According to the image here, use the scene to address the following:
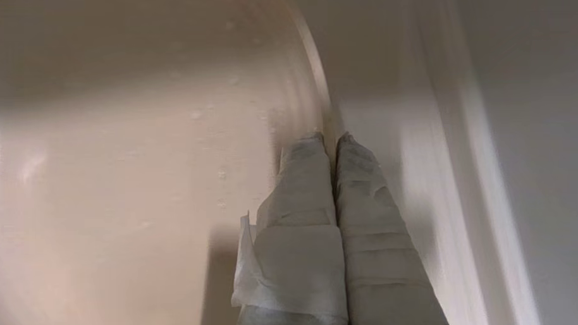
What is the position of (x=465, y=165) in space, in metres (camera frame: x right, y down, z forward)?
(0.140, 0.003, 0.322)

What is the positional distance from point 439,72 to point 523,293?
0.184 metres

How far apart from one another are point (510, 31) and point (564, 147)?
0.316 feet

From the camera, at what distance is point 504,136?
31.3 cm

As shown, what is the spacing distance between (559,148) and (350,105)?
160 millimetres

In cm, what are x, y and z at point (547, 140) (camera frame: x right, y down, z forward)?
(19.3, -1.6, 30.3)

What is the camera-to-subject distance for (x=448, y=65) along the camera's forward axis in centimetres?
33.8

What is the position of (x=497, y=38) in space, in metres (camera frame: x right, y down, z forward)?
(0.162, -0.096, 0.317)

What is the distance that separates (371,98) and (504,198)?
0.131m

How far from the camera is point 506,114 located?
313 mm

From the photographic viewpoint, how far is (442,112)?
33.6 centimetres

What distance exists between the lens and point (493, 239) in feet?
1.010

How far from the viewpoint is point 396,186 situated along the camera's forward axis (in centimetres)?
32.8

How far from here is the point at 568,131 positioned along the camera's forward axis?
0.974 ft

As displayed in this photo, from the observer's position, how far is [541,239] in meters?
0.298

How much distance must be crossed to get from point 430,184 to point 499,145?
0.059m

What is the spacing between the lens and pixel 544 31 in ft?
0.983

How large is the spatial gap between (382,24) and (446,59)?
0.209 ft
